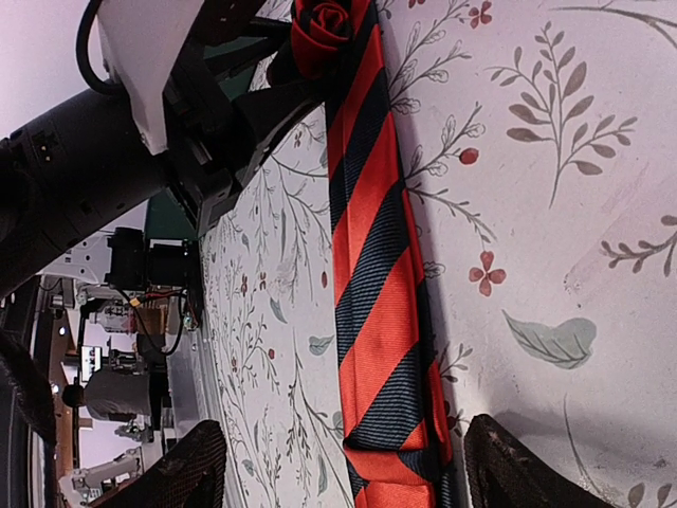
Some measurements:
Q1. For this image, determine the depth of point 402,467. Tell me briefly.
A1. About 4.1 inches.

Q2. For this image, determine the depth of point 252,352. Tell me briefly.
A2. About 10.5 inches.

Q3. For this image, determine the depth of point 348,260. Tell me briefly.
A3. About 5.8 inches.

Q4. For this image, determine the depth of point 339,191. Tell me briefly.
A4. About 6.3 inches.

